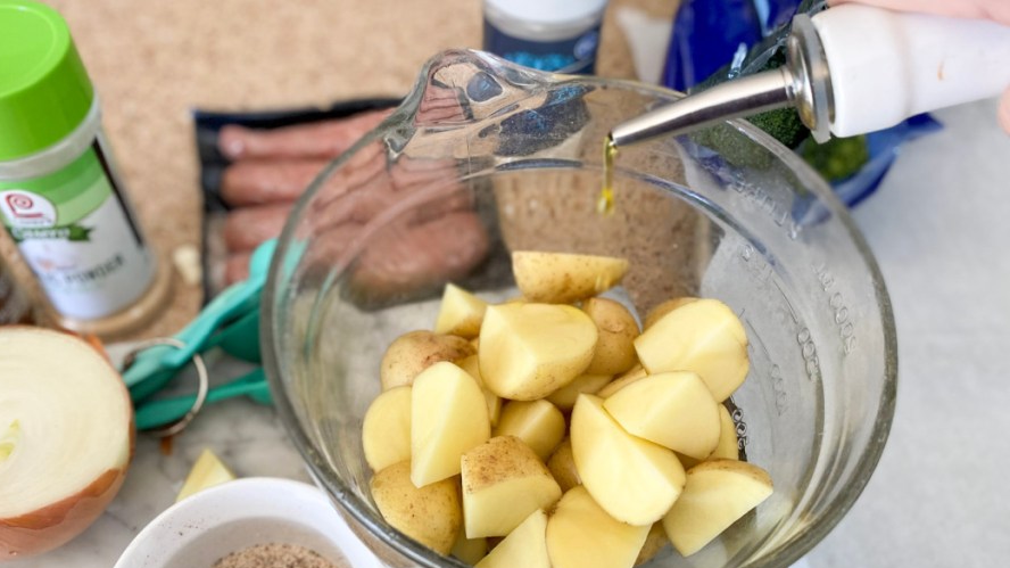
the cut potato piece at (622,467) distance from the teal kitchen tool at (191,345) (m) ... 0.182
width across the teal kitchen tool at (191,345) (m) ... 0.043
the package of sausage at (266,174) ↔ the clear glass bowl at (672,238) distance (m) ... 0.229
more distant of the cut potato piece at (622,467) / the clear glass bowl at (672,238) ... clear glass bowl
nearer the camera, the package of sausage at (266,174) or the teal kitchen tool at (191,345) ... teal kitchen tool
